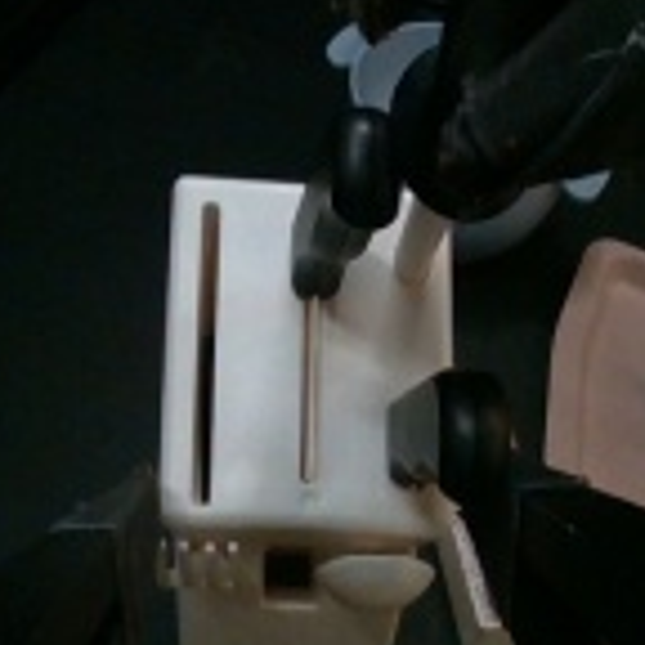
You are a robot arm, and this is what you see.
**Question:** Depth reading at point x=96, y=463 in cm? Answer in JSON.
**Answer:** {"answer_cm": 28.9}

**Question:** Depth reading at point x=441, y=597 in cm? Answer in JSON.
**Answer:** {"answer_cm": 27.2}

**Question:** Depth reading at point x=96, y=333 in cm? Answer in JSON.
**Answer:** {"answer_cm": 33.0}

**Question:** Depth reading at point x=11, y=42 in cm? Answer in JSON.
**Answer:** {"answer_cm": 44.1}

